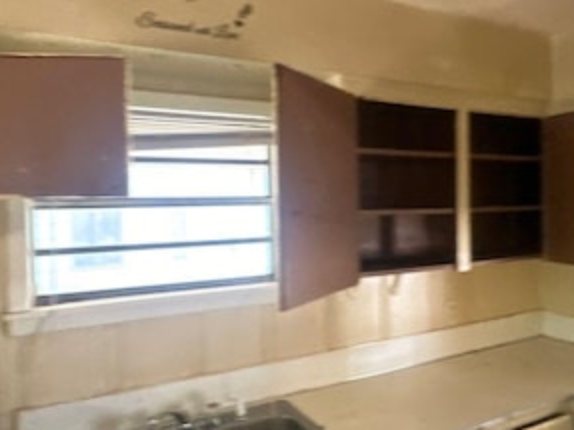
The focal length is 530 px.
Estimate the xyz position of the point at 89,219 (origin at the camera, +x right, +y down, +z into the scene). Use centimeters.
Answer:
(-60, 1, 174)

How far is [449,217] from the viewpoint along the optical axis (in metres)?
2.33

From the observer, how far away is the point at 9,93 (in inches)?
53.0

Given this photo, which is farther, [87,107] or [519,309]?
[519,309]

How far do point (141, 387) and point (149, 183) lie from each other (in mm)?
651

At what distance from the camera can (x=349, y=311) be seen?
2091mm

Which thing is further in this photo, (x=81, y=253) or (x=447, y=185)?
(x=447, y=185)

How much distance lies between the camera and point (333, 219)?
162cm

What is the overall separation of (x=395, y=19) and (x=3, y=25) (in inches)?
54.0

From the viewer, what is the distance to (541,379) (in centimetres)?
196

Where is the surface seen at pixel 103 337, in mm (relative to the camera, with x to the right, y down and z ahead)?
(-550, 373, 1712)

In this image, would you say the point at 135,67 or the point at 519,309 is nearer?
the point at 135,67

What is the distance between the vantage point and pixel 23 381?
5.31 feet

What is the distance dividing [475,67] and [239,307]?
1458mm

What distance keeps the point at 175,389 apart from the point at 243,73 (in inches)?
42.4

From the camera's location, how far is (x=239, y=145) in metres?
1.91

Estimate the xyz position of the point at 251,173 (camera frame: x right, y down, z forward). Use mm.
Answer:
(-117, -156, 1965)

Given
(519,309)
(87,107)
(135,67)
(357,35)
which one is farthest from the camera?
(519,309)

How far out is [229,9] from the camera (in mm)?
1819

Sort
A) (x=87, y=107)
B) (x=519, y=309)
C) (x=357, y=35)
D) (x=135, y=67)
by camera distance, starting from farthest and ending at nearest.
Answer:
(x=519, y=309) > (x=357, y=35) > (x=135, y=67) > (x=87, y=107)

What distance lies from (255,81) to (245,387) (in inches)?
41.9

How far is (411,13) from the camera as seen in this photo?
2.15 meters

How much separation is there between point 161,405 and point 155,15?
124 cm
